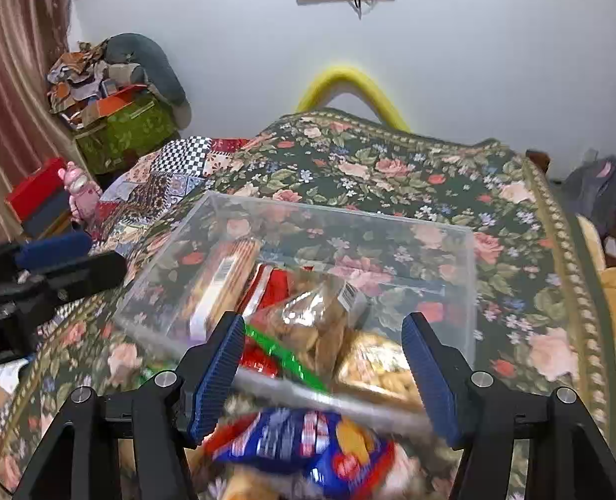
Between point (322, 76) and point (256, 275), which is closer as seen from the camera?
point (256, 275)

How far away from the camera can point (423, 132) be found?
1272 mm

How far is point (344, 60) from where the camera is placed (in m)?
1.137

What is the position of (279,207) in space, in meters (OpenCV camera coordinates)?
(-0.026, -0.039, 0.276)

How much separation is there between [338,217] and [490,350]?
0.180 metres

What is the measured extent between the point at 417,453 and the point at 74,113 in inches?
76.85

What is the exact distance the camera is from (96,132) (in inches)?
47.00

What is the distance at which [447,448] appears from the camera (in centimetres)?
17.4

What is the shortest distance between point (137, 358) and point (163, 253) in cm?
11.7

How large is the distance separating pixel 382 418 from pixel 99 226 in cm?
98.0

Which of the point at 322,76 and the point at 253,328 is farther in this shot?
the point at 322,76

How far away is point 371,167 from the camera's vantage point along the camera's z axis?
49.1 cm

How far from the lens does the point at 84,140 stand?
49.02 inches

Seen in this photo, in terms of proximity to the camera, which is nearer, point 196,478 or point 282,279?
point 196,478

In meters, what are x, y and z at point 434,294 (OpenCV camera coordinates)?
(0.119, 0.043, 0.272)

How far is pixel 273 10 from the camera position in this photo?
103.7 centimetres

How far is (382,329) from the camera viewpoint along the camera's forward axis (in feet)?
0.835

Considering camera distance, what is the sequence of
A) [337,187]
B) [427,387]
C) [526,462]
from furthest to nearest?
[337,187] → [526,462] → [427,387]

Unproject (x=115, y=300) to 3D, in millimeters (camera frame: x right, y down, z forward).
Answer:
(-284, 75, 385)

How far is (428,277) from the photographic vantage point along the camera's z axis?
274mm

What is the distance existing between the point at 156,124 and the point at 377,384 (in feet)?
5.586

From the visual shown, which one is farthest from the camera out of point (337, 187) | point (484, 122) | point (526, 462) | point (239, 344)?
point (484, 122)

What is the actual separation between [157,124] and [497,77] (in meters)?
1.682
